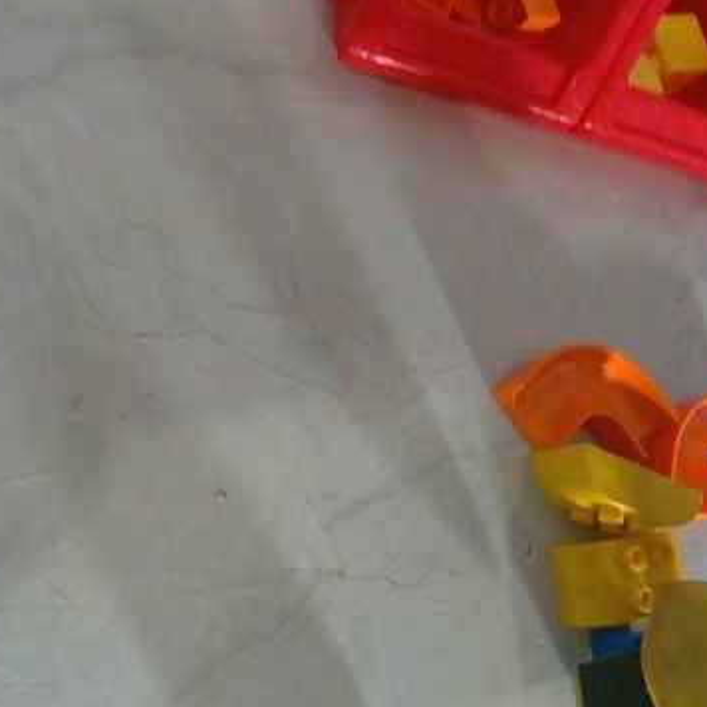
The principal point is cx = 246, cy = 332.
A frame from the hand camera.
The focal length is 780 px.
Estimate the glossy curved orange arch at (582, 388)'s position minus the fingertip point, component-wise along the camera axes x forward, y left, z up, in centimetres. (24.1, -14.4, 1.1)
